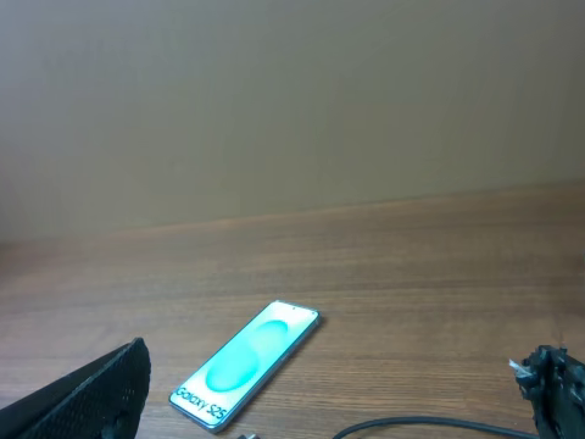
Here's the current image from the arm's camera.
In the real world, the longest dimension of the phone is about 141 millimeters.
